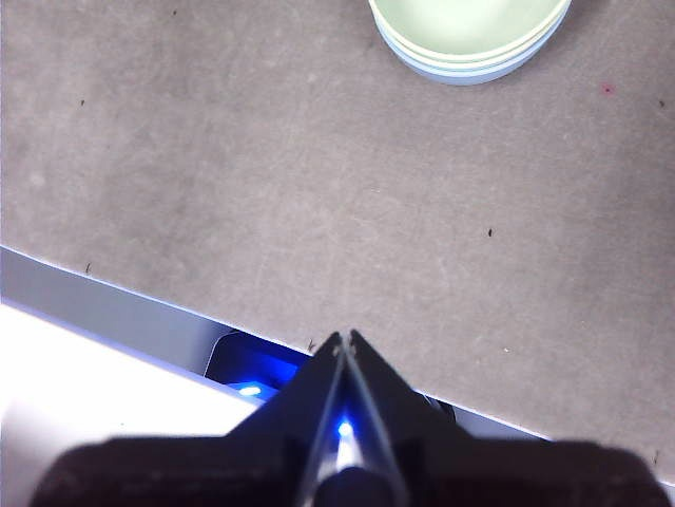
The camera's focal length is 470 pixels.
Between the surface at (x=610, y=439) and the surface at (x=257, y=223), how far is it?
Approx. 30.4 cm.

So how much further back is the surface at (x=145, y=168) than the surface at (x=488, y=212), then?
Approx. 6.9 cm.

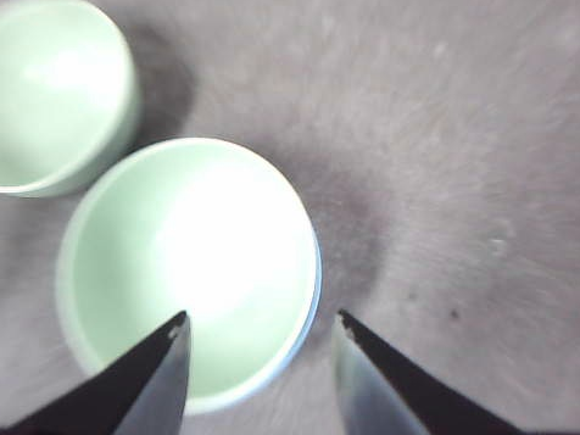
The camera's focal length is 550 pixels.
Between the surface at (x=51, y=425) and the surface at (x=138, y=6), how far is it?
Approx. 39.5 cm.

